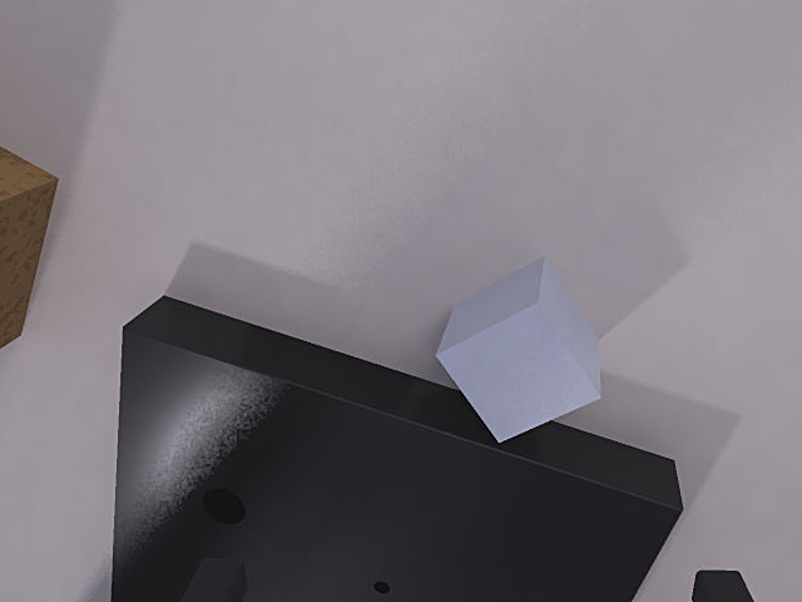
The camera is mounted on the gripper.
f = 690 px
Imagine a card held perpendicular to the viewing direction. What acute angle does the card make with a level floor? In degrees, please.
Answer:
29 degrees
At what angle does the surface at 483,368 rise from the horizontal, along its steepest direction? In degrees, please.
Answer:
0 degrees
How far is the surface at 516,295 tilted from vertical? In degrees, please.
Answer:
0 degrees
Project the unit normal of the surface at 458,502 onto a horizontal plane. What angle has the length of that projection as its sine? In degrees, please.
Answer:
0 degrees
